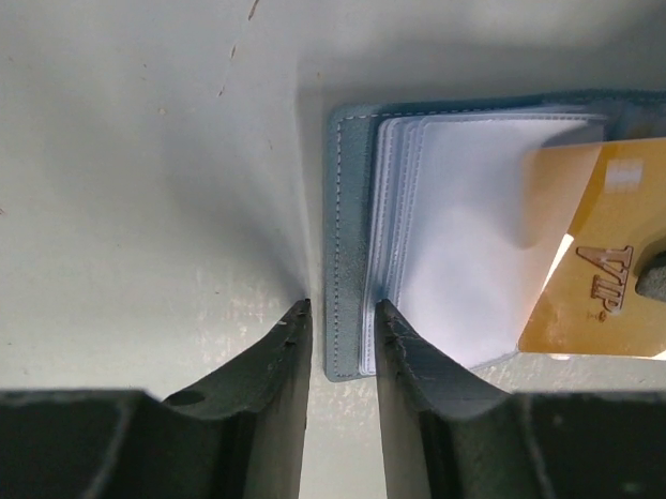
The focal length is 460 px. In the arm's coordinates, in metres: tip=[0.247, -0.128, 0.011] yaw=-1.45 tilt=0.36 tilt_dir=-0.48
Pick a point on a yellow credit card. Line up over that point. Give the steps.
Yellow credit card: at (663, 192)
Going straight down, the gripper lands at: (340, 306)
Offset right in the image ≈ 0.090 m
Offset up in the image ≈ 0.041 m
Image right, in the arm's axes = (cos(yaw), sin(yaw)) = (cos(-1.45), sin(-1.45)) = (0.121, -0.993)
Image up, in the arm's axes = (-sin(yaw), cos(yaw)) = (0.993, 0.121)
Move = offset right * image right + offset up * image up = 0.090 * (0.121, -0.993) + 0.041 * (0.993, 0.121) = (0.052, -0.084) m
Target = tip + move = (0.247, -0.128) + (0.052, -0.084) = (0.299, -0.212) m
Length of the move = sqrt(0.052^2 + (-0.084)^2) = 0.099 m
Lined up before the move (within 0.02 m)? 0.099 >= 0.02, so no
